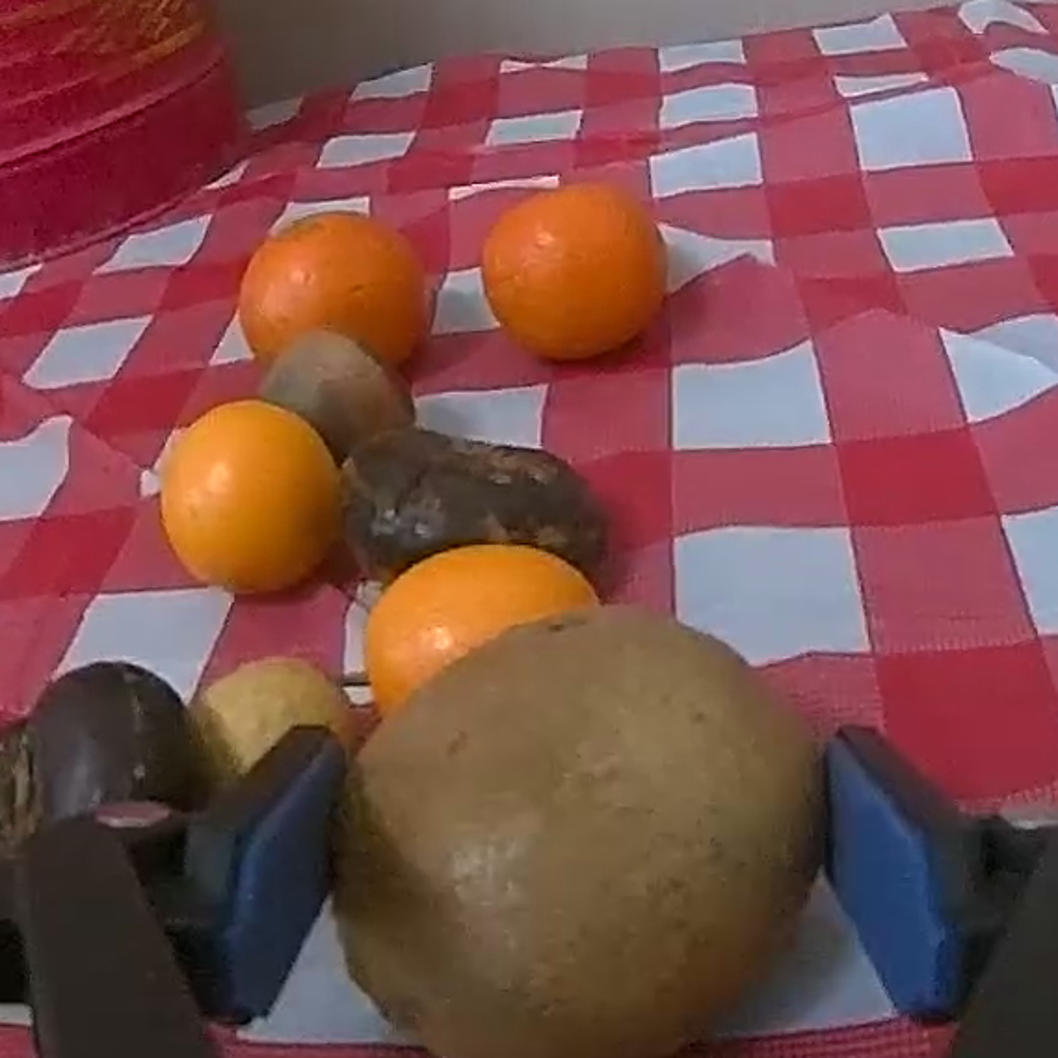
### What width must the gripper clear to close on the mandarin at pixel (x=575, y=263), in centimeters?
Close to 3.8 centimeters.

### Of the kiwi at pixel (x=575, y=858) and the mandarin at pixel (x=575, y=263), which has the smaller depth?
I'd say the kiwi.

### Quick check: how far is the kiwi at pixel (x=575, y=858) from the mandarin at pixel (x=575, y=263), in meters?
Close to 0.178 meters.

